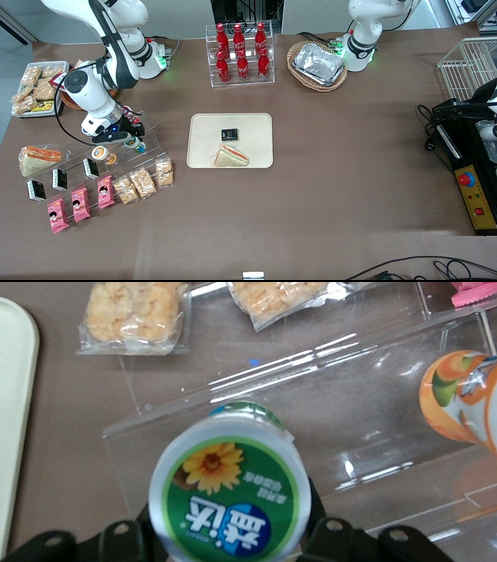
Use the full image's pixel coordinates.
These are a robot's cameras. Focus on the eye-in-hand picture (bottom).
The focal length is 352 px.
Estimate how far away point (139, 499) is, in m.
0.292
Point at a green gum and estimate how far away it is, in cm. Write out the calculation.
Location: (230, 508)
Edge pixels: (162, 542), (299, 455)
Size in pixels = sqrt((299 - 162)^2 + (542 - 455)^2) = 162 px
True size: about 5.4 cm
Distance = focal length * true size / size in pixels = 352 * 5.4 / 162 = 11.7 cm
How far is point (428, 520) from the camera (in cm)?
28.8
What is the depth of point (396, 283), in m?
0.283
